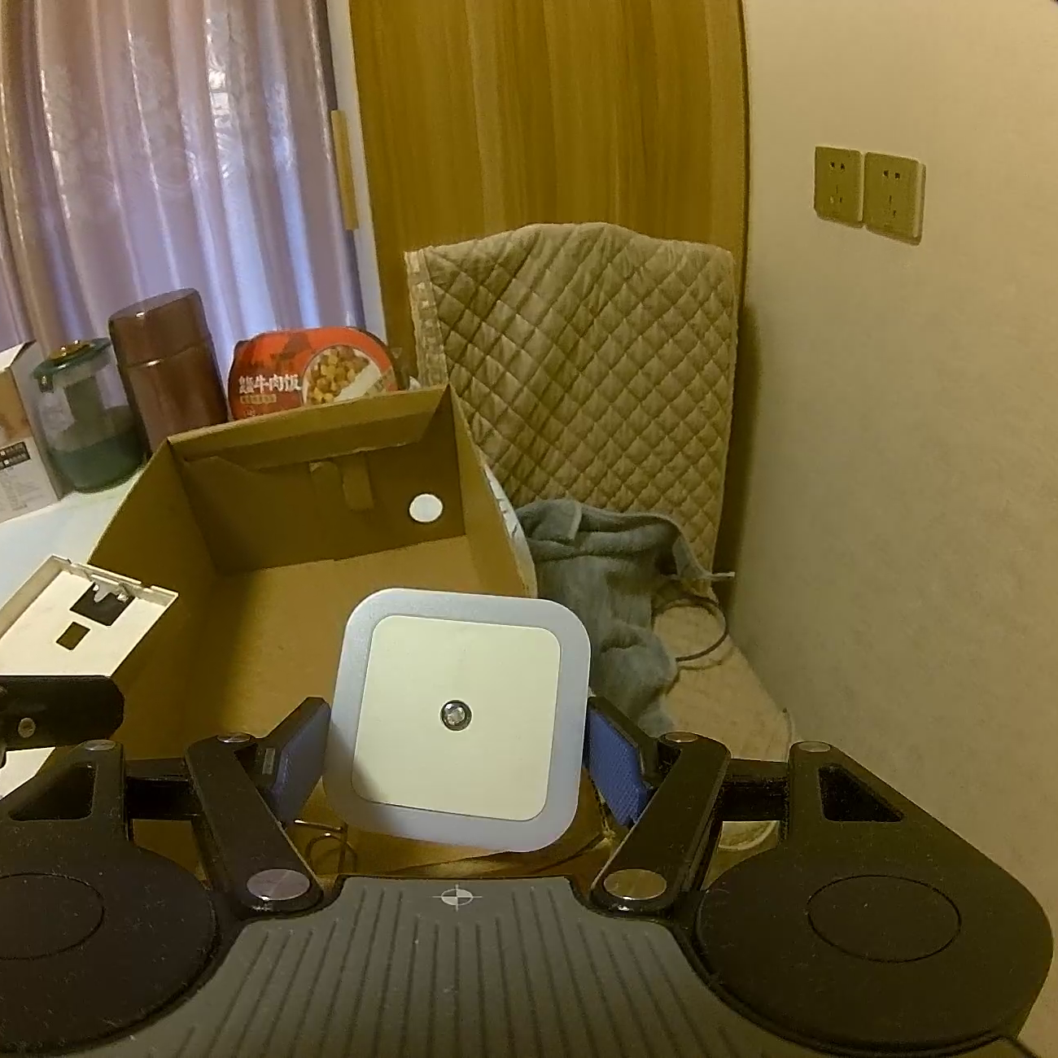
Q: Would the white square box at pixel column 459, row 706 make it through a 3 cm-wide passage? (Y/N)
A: N
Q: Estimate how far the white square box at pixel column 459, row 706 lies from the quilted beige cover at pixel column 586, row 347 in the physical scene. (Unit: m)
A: Close to 0.648 m.
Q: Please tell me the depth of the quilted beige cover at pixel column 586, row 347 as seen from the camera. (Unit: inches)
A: 27.2 in or so.
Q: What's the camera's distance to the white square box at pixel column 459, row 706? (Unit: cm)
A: 13.4 cm or so.
